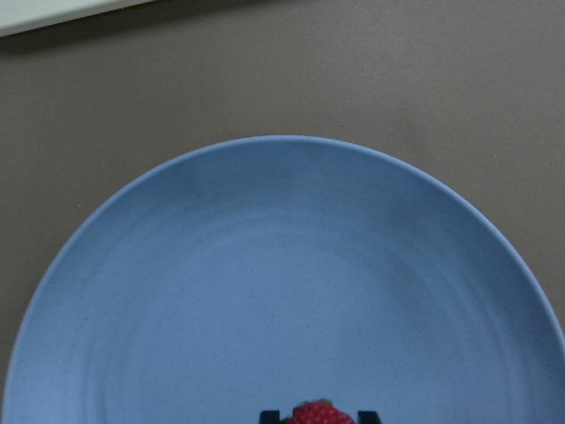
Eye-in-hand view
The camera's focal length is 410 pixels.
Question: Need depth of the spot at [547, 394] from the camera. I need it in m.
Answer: 0.155 meters

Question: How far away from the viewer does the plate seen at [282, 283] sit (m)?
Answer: 0.188 meters

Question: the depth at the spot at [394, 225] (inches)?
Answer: 7.1 inches

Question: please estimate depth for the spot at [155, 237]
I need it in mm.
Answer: 183 millimeters

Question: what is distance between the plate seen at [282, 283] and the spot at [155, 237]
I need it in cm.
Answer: 6.1 centimeters

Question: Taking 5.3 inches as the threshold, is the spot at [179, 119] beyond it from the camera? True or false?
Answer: true

